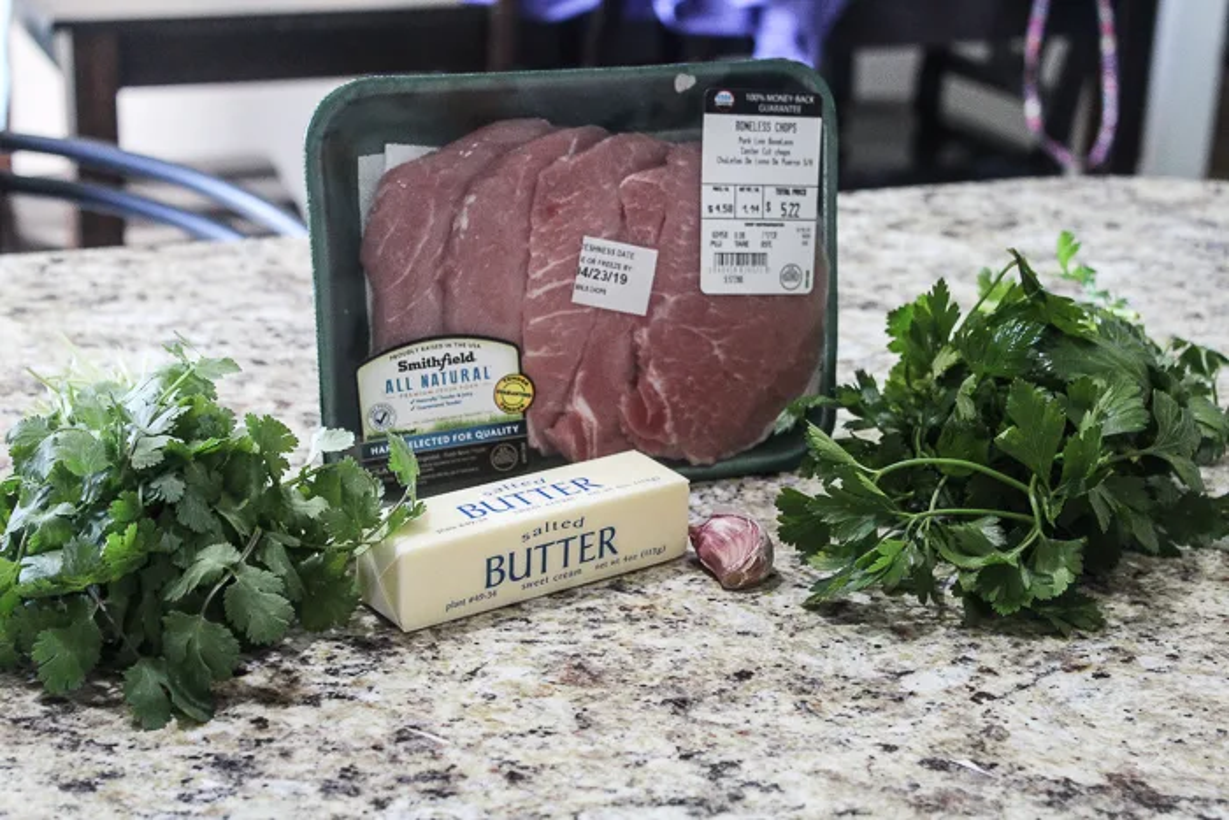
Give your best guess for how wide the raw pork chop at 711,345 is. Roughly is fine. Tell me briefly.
Just about 3 inches.

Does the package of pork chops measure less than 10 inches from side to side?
yes

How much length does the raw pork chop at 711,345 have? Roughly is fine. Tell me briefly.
It comes to about 5 inches.

